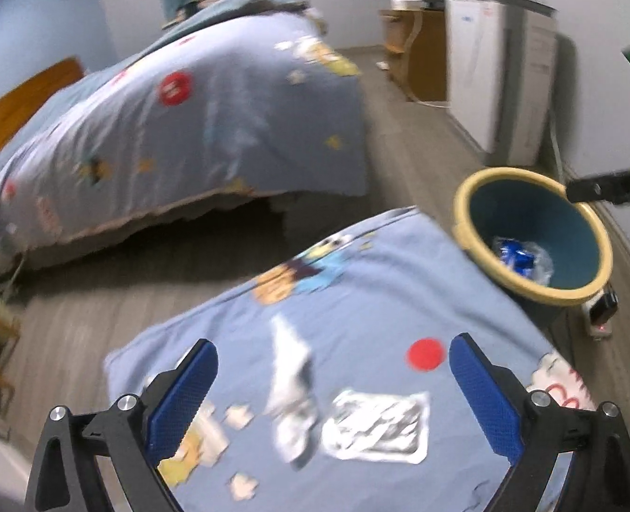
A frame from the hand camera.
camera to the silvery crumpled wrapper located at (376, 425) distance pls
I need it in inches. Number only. 9.2
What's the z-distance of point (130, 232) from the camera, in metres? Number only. 0.733
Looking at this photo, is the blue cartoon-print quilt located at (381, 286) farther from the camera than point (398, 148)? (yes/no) no
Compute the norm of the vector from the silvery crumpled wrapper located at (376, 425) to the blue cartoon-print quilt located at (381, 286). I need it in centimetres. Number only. 15.9
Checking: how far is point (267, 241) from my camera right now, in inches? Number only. 30.1
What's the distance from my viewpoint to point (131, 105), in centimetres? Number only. 47.0
